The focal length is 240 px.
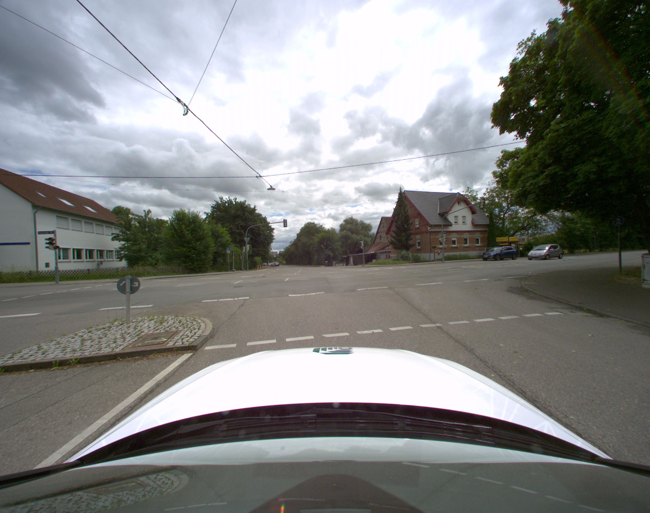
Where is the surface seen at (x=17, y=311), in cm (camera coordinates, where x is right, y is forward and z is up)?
(-1063, 828, -191)

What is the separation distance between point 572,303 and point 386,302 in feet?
16.4

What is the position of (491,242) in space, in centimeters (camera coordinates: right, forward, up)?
(2263, 3409, 176)

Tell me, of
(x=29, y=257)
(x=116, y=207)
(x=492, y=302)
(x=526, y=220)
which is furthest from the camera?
(x=116, y=207)

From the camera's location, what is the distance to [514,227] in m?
36.4

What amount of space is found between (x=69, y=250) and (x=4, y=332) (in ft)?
97.3

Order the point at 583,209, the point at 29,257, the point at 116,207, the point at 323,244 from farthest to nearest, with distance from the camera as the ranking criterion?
1. the point at 116,207
2. the point at 323,244
3. the point at 29,257
4. the point at 583,209

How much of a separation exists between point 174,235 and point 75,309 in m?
19.5

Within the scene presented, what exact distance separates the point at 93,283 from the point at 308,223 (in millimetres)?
55555

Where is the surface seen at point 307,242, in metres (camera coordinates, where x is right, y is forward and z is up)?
(-6.30, 69.22, 3.52)

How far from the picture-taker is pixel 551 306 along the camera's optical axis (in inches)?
261

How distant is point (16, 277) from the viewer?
18046 millimetres

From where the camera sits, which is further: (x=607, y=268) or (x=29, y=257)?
(x=29, y=257)

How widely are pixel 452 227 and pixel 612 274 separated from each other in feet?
75.6

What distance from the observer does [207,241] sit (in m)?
27.6

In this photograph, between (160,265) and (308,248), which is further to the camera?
(308,248)

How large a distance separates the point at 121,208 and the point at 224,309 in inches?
3097

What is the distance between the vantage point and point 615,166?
7025 millimetres

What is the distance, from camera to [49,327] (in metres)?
5.94

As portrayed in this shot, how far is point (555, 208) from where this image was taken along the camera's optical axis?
43.5 ft

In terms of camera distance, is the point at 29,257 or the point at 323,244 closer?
the point at 29,257

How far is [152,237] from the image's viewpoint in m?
30.7

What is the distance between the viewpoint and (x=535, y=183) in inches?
358
